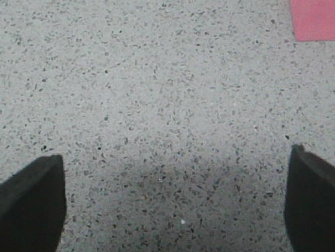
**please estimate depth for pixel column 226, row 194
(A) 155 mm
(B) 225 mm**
B

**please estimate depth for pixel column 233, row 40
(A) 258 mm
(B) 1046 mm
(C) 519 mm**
A

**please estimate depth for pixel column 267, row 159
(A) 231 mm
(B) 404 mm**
A

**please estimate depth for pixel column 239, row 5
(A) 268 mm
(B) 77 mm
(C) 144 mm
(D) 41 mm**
A

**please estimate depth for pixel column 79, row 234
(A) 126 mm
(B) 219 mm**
B

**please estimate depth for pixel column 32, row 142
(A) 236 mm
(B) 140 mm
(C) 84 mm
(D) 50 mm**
A

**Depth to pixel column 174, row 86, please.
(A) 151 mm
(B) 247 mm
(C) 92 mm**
B

